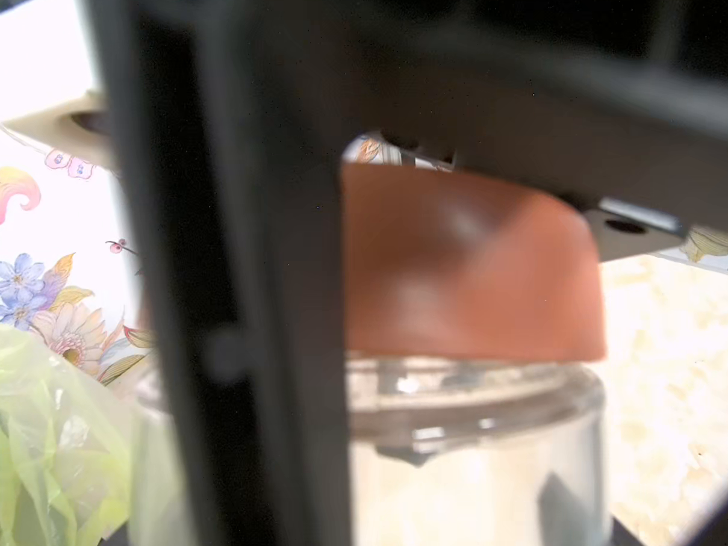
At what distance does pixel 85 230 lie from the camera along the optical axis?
48.0 centimetres

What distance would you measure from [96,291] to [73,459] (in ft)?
1.367

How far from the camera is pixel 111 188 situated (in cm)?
48.7

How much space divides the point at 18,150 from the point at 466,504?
532 mm

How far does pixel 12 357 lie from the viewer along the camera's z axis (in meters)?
0.165

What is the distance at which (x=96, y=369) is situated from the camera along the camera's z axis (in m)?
0.530

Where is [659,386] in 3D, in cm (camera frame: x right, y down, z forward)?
(31.2, 11.3, 41.9)

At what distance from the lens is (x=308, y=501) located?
3.5 cm

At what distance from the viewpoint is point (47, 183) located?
17.36 inches

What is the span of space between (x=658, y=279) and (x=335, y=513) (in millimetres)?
641

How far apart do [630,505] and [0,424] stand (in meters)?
0.432

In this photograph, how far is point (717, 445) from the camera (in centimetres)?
36.5

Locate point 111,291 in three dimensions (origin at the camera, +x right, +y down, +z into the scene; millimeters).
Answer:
(-318, 21, 519)

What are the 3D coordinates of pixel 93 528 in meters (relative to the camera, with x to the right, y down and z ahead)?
(-0.096, 0.085, 0.146)

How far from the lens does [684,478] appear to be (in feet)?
1.149

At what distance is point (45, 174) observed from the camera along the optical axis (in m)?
0.437

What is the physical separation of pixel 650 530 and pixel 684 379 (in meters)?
0.169

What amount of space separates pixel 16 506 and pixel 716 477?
19.12 inches
